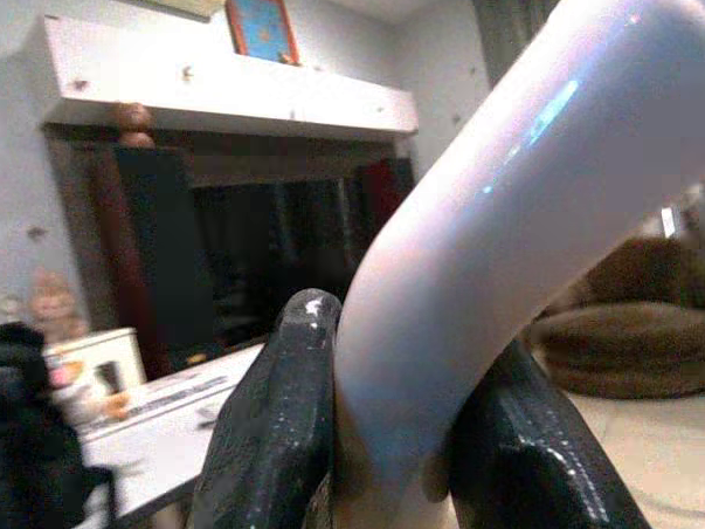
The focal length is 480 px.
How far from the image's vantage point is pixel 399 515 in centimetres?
7.0

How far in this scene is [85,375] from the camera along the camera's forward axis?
655mm

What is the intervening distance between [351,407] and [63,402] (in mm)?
669

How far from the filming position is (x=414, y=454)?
2.55 inches

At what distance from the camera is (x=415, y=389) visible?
61mm

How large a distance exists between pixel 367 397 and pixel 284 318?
2.3 centimetres

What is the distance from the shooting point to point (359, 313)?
63 millimetres

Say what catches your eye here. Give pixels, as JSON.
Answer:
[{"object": "white curved handle", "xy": [495, 187]}]

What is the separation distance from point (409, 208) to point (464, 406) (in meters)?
0.028

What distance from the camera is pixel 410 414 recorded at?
0.204 ft

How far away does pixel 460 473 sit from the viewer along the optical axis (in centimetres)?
6.4

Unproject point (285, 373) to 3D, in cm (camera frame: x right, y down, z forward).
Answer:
(-0.9, 1.5, 6.5)

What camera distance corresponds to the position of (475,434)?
0.201 feet

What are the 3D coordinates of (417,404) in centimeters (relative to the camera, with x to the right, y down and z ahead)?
(0.8, 1.8, 6.2)

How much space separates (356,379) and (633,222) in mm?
45
